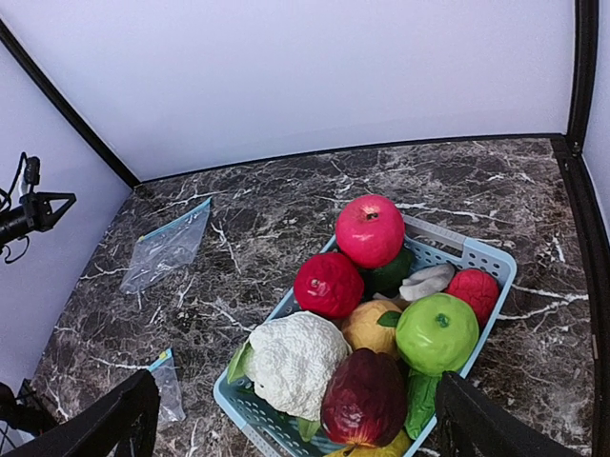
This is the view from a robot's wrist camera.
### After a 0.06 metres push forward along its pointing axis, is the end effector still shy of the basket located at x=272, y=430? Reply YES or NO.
YES

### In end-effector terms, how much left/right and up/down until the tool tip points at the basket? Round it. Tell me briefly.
Shift it 0.03 metres left and 0.24 metres down.

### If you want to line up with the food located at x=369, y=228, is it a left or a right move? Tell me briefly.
Right.

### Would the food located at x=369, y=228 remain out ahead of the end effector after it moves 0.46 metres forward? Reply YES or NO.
NO

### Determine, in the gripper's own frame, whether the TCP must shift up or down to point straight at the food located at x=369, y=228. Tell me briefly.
It's down.

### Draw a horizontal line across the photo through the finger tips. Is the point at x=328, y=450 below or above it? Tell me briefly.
In the photo, the point at x=328, y=450 is below the finger tips.

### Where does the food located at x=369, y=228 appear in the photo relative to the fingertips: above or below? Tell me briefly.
In the photo, the food located at x=369, y=228 is above the fingertips.

